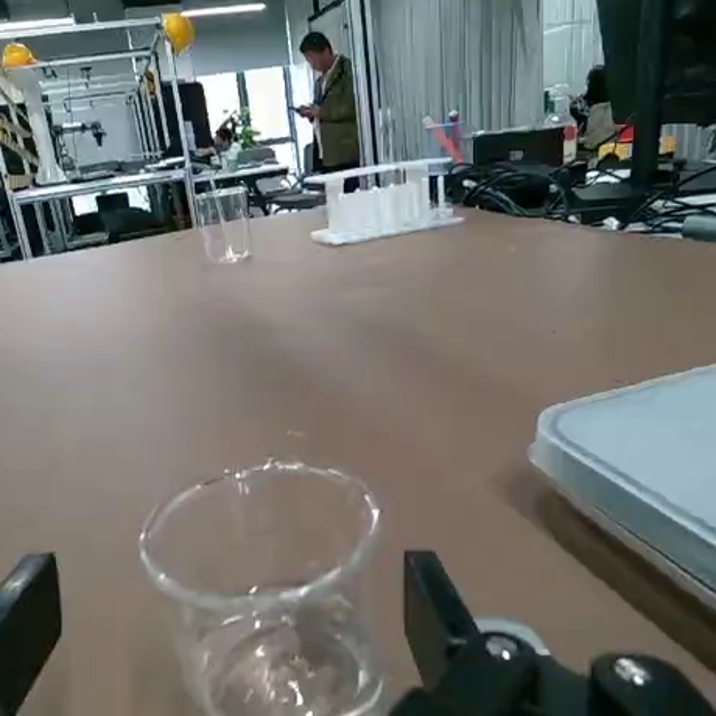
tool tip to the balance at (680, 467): 0.153 m
